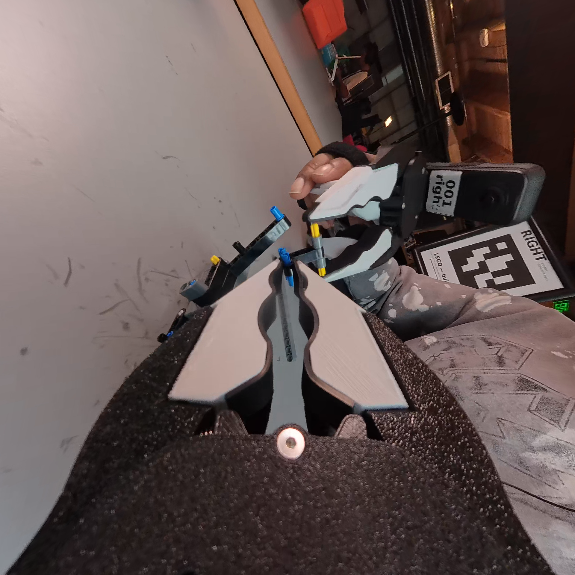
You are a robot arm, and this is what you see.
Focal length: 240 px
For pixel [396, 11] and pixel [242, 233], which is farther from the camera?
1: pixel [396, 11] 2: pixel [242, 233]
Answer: 1
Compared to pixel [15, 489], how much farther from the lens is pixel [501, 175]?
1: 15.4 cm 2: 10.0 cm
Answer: 2
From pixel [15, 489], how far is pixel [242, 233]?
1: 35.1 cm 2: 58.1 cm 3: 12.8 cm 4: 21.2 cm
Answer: 4
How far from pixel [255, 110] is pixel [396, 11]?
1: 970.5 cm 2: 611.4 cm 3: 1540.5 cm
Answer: 2
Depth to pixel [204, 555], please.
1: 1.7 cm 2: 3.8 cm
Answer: 2
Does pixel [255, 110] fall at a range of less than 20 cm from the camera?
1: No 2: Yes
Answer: 1
